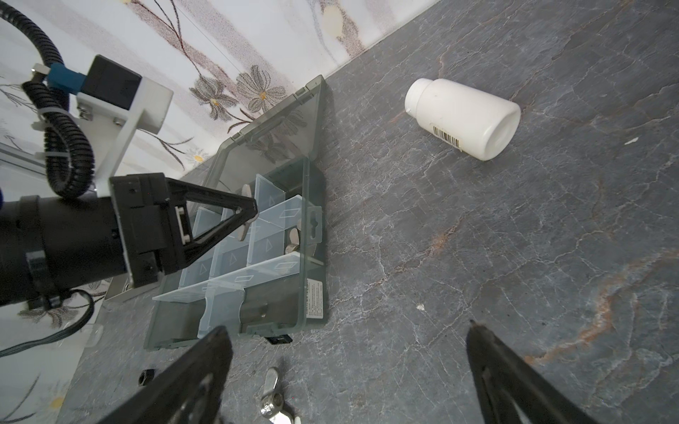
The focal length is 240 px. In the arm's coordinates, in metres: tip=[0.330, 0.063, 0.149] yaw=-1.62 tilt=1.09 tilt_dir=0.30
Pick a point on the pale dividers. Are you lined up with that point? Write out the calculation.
Pale dividers: pixel (271, 216)
Going straight down, the gripper lands at: (437, 348)
Offset right in the picture ≈ -0.171 m
Offset up in the picture ≈ 0.137 m
Picture right, in the arm's axes = (cos(yaw), sin(yaw)) = (cos(-1.62), sin(-1.62)) = (-0.049, -0.999)
Picture up, in the arm's axes = (-sin(yaw), cos(yaw)) = (0.999, -0.049)
Move = offset right × picture right + offset up × picture up = -0.171 × (-0.049, -0.999) + 0.137 × (0.999, -0.049) = (0.145, 0.164) m
Target = tip + move = (0.330, 0.063) + (0.145, 0.164) = (0.475, 0.227) m
Distance to move = √(0.145² + 0.164²) = 0.219 m
Lined up (within 0.02 m)? 0.219 ≥ 0.02, so no
